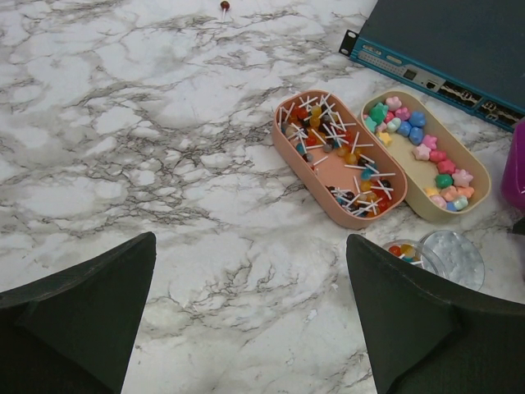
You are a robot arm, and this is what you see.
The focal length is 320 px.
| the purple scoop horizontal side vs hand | right |
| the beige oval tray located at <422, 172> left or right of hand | right |
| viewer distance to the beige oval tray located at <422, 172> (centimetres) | 44 |
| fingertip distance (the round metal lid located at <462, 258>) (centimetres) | 35 |
